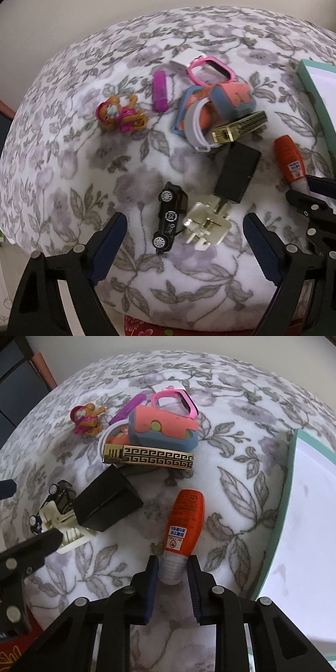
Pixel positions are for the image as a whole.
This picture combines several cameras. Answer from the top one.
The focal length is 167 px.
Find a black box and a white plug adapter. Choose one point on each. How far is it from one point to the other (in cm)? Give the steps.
Black box: at (240, 173), depth ≈ 13.7 cm
White plug adapter: at (206, 225), depth ≈ 12.6 cm
Difference across the image ≈ 5.1 cm
Depth difference = 13.7 - 12.6 = 1.1 cm
Distance = √(difference across the image² + depth difference²) = √(5.1² + 1.1²) = 5.2 cm
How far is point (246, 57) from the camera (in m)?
0.218
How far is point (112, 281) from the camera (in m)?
0.159
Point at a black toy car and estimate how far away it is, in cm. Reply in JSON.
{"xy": [169, 217], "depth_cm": 14.5}
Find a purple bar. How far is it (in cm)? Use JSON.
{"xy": [159, 95], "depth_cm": 21.0}
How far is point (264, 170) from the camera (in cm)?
17.0
